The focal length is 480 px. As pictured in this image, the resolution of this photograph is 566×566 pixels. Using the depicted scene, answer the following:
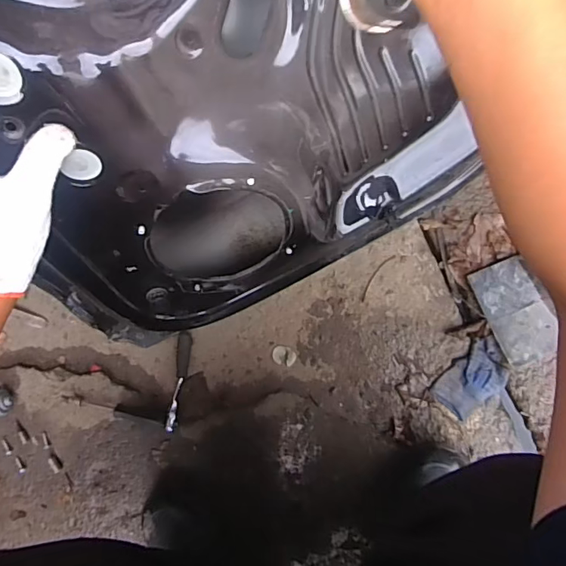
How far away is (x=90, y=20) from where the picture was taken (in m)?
0.321

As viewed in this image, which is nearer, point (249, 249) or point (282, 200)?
point (282, 200)

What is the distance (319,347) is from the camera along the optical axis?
70.4 cm

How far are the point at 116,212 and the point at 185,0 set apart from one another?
17.6cm

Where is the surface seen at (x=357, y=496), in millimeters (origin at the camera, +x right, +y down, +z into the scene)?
(105, 303, 668)

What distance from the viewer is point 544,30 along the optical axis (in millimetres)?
235

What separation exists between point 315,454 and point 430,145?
444mm

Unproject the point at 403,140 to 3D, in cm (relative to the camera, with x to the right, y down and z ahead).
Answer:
(12.6, -14.8, 50.6)

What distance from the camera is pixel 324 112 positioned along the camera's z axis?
0.448m

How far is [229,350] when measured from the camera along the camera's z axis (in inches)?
28.07

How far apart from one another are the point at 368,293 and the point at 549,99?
18.19 inches

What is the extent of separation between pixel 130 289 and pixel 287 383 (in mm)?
308

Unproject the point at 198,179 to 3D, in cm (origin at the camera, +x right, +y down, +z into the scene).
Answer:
(-7.4, -9.0, 41.4)

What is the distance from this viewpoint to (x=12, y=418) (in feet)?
2.384

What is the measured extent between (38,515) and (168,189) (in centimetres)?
61.4

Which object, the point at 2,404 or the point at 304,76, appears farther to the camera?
the point at 2,404

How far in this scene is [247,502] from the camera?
67.8cm

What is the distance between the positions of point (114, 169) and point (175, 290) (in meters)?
0.169

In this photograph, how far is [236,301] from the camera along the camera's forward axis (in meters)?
0.560

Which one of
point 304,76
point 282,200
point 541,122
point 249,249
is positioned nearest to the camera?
point 541,122

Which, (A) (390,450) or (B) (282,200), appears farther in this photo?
(A) (390,450)

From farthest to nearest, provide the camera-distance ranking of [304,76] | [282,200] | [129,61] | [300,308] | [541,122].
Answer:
[300,308] > [282,200] > [304,76] > [129,61] > [541,122]

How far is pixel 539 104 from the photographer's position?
0.814ft
